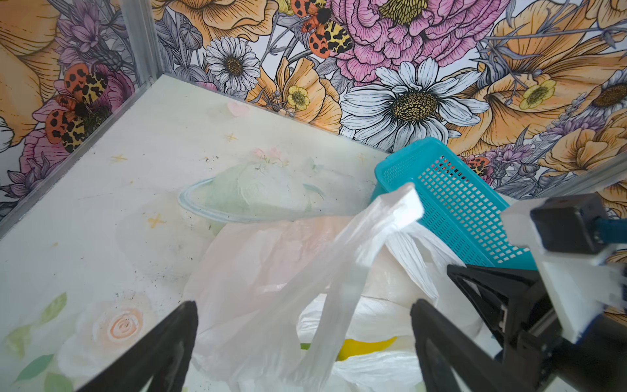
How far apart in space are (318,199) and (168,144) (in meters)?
0.31

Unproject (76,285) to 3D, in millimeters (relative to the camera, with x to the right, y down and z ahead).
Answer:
(-288, 114, 277)

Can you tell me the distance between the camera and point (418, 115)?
0.56m

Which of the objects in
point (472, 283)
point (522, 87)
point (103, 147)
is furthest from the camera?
point (522, 87)

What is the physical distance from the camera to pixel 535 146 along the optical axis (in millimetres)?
583

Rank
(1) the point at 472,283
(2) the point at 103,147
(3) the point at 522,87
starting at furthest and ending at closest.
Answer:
1. (3) the point at 522,87
2. (2) the point at 103,147
3. (1) the point at 472,283

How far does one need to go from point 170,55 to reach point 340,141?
0.46m

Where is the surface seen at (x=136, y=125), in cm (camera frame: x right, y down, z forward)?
(-32.8, -11.4, 42.6)

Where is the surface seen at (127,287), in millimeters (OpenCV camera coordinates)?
(-235, 122, 290)

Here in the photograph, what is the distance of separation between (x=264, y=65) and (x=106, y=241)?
17.25 inches

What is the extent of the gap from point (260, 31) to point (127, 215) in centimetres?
41.2

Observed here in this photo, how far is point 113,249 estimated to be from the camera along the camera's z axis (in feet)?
1.01

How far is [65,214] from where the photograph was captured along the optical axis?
31.3 cm

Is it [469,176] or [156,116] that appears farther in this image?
[469,176]

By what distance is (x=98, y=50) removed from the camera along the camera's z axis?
0.40m

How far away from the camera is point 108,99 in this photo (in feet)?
1.49

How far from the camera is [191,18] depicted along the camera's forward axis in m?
0.46

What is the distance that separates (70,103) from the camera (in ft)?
1.24

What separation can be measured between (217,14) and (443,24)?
1.469 feet

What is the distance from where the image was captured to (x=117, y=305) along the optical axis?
277 millimetres

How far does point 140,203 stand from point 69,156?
0.19 m

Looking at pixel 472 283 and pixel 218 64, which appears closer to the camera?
pixel 472 283
